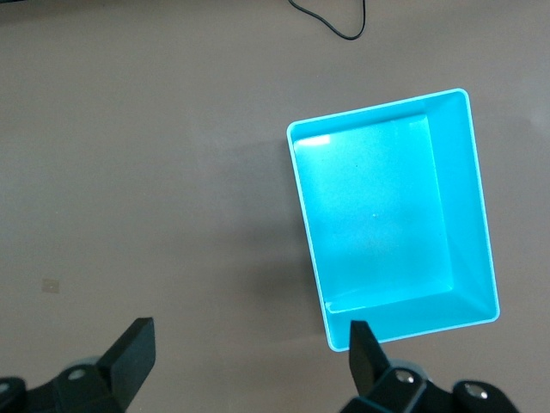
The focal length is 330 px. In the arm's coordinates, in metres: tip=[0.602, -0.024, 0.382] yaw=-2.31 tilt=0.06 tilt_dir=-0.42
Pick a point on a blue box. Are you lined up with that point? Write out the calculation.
Blue box: pixel (388, 181)
Going straight down, the gripper lands at: (273, 231)
Offset right in the picture ≈ 0.188 m
Offset up in the picture ≈ 0.079 m
Picture right, in the arm's axes = (cos(yaw), sin(yaw)) = (cos(-2.31), sin(-2.31)) = (-0.674, -0.739)
Picture up, in the arm's axes = (-sin(yaw), cos(yaw)) = (0.739, -0.674)
Move = offset right * picture right + offset up * picture up = 0.188 * (-0.674, -0.739) + 0.079 * (0.739, -0.674) = (-0.068, -0.192) m
Goal = tip + move = (0.602, -0.024) + (-0.068, -0.192) = (0.534, -0.216) m
Distance to move = sqrt((-0.068)^2 + (-0.192)^2) = 0.204 m
Lined up (within 0.02 m)? 0.204 >= 0.02, so no
